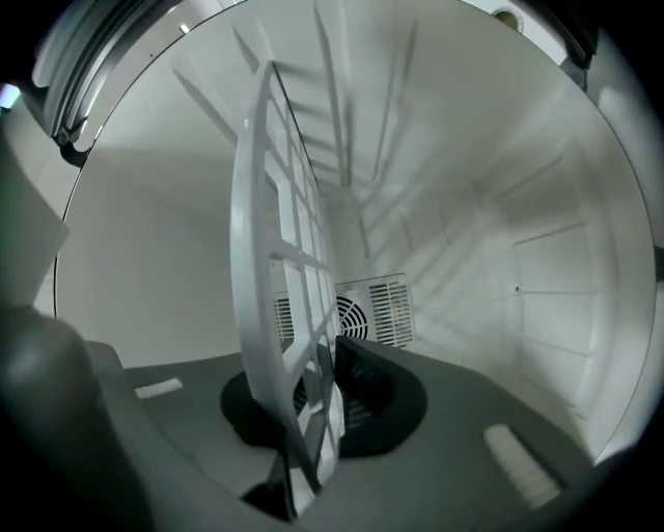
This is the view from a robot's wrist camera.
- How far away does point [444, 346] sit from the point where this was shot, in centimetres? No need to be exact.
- 17 cm
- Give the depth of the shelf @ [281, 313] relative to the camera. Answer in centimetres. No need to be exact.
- 20 cm
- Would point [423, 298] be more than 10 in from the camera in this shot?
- no
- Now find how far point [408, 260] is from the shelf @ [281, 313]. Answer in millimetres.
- 182 mm
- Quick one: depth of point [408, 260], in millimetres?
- 196 mm
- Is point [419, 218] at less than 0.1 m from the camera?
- no
